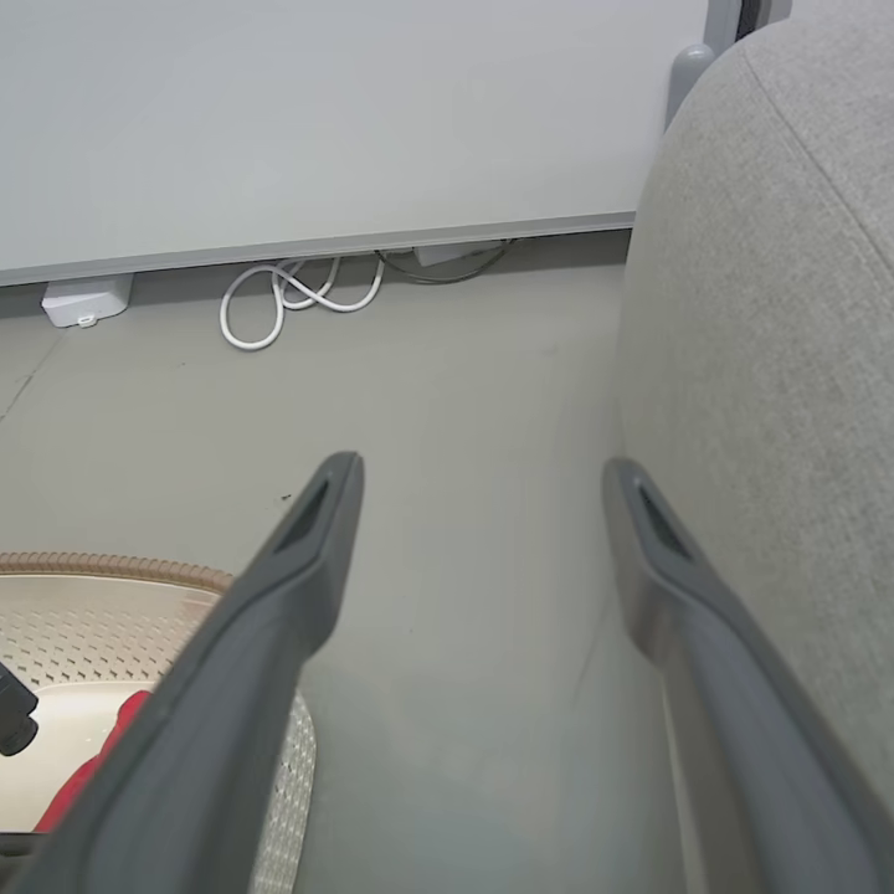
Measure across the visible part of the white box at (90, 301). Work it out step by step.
Physical size ≈ 9.9 cm
Opposite edges: (43, 307), (128, 298)
Apparent size = √((128 - 43)² + (307 - 298)²) = 85 px
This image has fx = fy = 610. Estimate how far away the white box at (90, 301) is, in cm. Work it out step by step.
Depth = focal length · physical size / apparent size = 610 · 9.9 / 85 = 71.0 cm
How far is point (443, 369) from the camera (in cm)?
64.0
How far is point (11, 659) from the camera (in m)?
0.41
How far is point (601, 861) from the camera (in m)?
0.36
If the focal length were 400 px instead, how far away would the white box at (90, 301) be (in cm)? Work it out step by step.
Depth = focal length · physical size / apparent size = 400 · 9.9 / 85 = 46.6 cm
